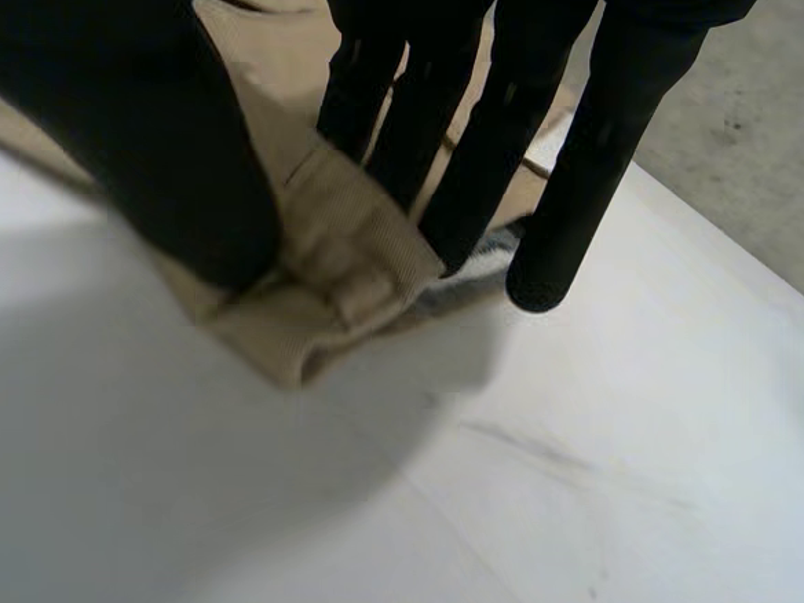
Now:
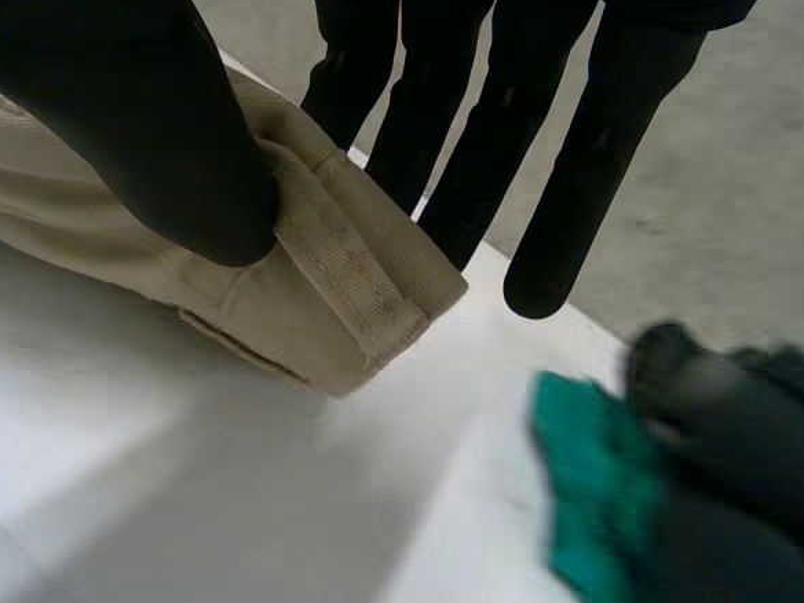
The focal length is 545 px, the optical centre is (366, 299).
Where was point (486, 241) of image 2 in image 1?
[743, 247]
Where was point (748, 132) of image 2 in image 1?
out of view
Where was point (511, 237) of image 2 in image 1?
[778, 245]
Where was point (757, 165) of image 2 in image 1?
out of view
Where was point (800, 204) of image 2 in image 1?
out of view
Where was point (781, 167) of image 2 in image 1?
out of view
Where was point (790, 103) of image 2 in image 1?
out of view
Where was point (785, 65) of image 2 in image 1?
out of view
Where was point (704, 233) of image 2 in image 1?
out of view
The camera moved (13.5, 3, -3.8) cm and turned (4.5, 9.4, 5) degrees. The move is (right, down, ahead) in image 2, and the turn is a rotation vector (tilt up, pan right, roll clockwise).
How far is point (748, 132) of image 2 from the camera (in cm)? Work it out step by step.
Same point in image 1: out of view, so can't triangulate
Estimated depth ≈ 48.9 cm
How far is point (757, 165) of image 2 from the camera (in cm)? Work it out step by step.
Same point in image 1: out of view, so can't triangulate
Estimated depth ≈ 49.2 cm
